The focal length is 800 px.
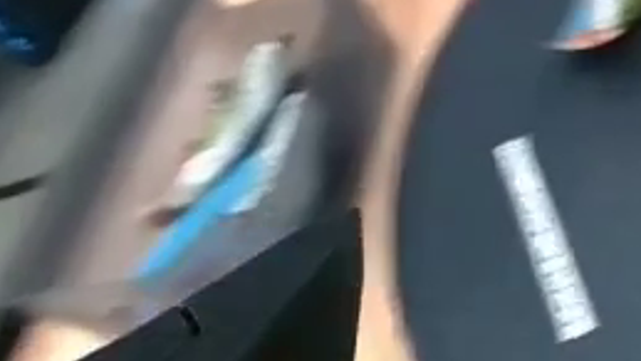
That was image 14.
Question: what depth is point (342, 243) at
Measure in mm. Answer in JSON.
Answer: {"result_mm": 96}

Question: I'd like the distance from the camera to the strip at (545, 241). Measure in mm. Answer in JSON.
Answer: {"result_mm": 298}

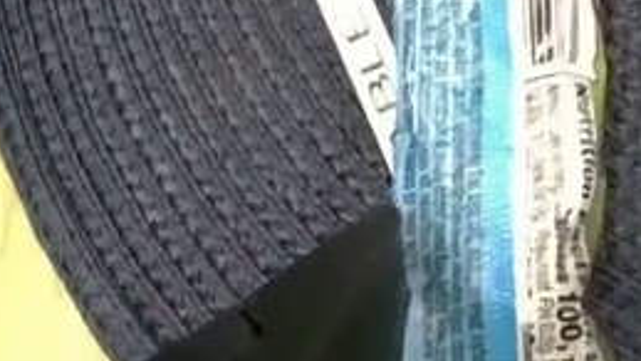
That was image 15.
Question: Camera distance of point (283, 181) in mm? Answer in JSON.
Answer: {"result_mm": 144}

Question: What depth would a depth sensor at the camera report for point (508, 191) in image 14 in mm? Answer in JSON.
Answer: {"result_mm": 324}

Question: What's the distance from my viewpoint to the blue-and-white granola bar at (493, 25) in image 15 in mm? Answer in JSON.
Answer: {"result_mm": 127}

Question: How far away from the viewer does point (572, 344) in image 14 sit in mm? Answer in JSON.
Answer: {"result_mm": 269}

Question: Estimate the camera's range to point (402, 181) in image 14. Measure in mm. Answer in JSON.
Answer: {"result_mm": 370}

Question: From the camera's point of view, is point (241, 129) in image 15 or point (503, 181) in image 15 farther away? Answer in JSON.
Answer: {"result": "point (241, 129) in image 15"}

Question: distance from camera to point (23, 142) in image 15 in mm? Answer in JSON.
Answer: {"result_mm": 157}

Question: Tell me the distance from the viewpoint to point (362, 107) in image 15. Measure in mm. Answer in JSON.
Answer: {"result_mm": 142}

